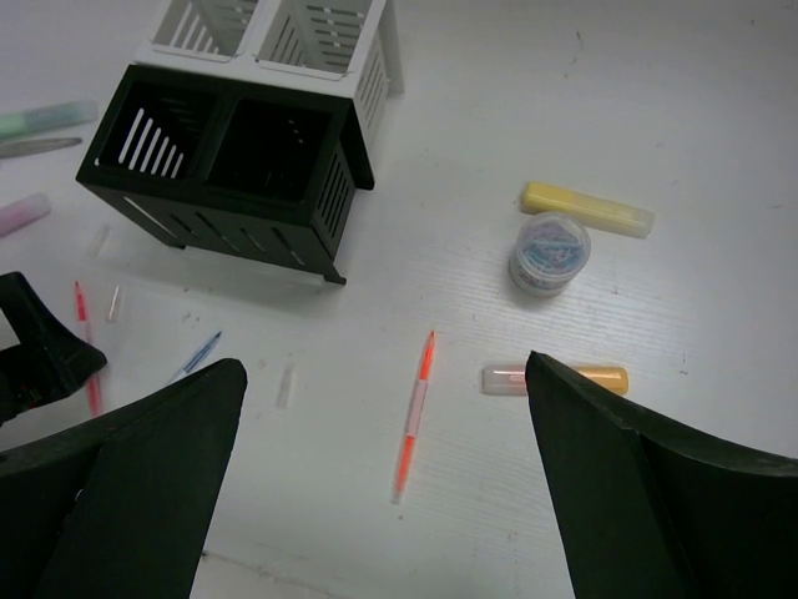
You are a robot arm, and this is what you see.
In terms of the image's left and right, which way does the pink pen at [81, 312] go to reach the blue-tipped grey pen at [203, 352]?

Right

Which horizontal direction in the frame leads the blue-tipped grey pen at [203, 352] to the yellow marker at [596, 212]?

Right

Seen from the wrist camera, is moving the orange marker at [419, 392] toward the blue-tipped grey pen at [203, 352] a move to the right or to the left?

Left

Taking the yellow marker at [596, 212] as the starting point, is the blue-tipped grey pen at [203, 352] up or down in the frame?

Down

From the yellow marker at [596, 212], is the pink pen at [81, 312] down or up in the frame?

Down

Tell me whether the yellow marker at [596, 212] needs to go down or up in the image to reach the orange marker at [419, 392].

Down

